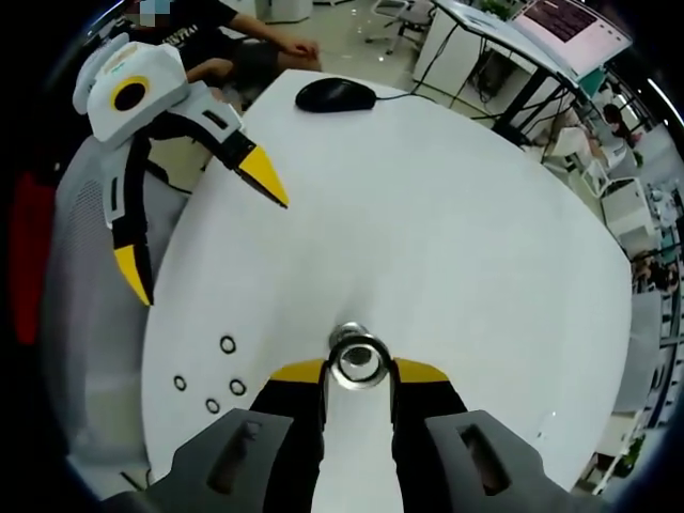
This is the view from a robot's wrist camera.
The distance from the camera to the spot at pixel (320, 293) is 212 millimetres.
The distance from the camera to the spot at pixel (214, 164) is 233 millimetres.
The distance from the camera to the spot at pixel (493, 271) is 235 millimetres.
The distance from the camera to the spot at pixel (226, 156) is 136 millimetres.
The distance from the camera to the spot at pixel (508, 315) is 225 millimetres.
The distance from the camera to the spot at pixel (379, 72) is 1394 millimetres.
